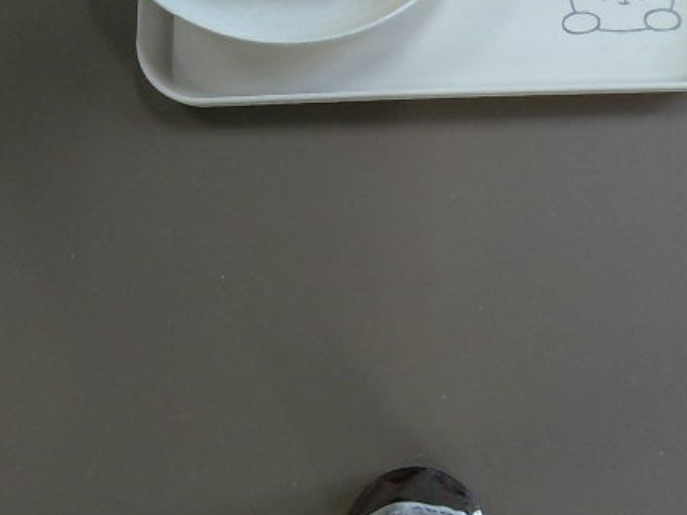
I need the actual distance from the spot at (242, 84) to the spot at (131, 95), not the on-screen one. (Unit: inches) 2
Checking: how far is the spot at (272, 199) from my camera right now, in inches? 15
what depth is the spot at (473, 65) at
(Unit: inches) 15
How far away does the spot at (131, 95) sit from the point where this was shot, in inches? 15
